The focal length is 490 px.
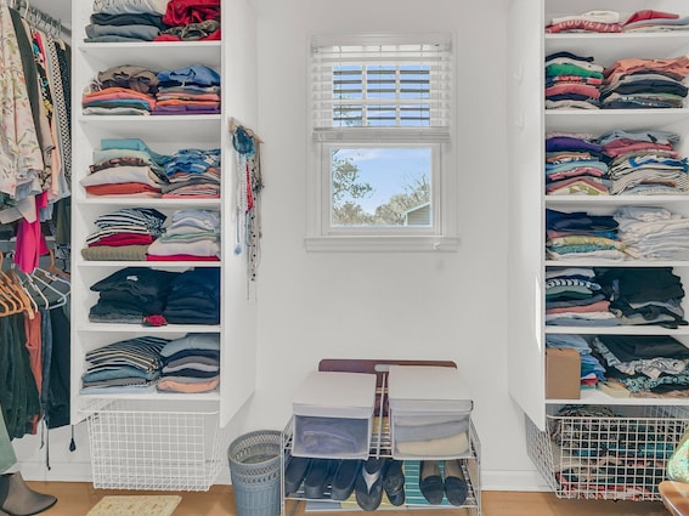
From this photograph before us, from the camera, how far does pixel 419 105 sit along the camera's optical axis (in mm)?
2430

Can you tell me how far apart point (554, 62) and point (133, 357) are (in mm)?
2168

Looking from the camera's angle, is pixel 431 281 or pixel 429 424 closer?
pixel 429 424

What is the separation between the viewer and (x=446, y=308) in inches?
93.9

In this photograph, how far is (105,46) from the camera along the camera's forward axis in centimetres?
209

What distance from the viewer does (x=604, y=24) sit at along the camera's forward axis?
79.3 inches

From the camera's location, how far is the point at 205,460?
245 centimetres

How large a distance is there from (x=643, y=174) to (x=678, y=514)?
1.29 metres

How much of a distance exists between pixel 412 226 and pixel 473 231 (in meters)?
0.29

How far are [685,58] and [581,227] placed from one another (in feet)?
2.61

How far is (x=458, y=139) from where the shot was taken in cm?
239

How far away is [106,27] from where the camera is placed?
6.92 ft

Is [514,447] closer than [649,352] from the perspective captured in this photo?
No

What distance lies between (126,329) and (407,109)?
164 cm

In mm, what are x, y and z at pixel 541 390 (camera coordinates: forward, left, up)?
(1943, -778, -524)

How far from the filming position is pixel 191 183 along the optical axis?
2.14 meters

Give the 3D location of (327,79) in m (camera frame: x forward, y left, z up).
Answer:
(2.45, 0.08, 0.89)

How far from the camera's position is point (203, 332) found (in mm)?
2151

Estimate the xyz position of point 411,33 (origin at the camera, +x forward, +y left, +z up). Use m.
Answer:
(2.40, -0.32, 1.09)

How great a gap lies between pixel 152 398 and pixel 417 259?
1333 millimetres

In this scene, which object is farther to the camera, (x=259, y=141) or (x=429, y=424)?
(x=259, y=141)
